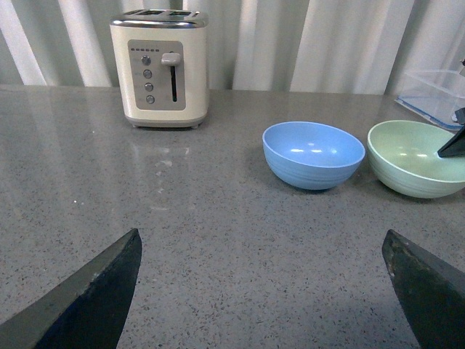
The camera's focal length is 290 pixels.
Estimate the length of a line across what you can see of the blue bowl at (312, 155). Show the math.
Real size ~ 12.4 cm
Opposite edges: (265, 155), (364, 155)
Size in the image = 364 - 265 = 99 px
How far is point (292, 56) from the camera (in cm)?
74.2
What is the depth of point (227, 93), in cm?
73.8
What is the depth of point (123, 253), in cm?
8.4
